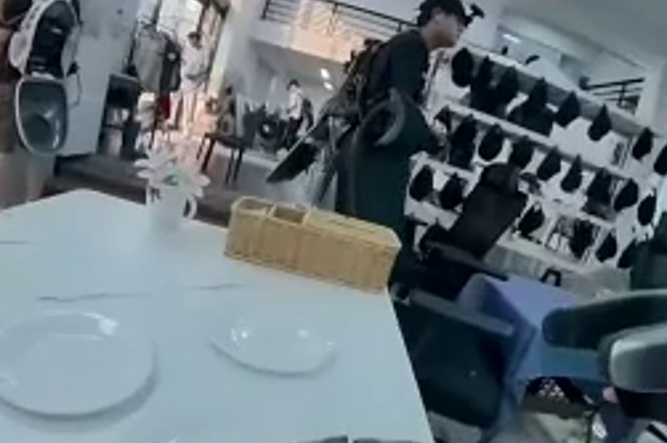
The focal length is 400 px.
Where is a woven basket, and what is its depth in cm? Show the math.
Position in the image: (298, 240)
Edges: (229, 223), (392, 262)
Span in the image = √((392 − 229)² + (262 − 223)²) = 168 px
Real span ≈ 30.4 cm
Depth = focal length × real span / span in the image = 400 × 30.4 / 168 = 72.4 cm
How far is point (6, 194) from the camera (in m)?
2.126
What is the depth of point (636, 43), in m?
2.925
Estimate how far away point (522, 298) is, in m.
1.345
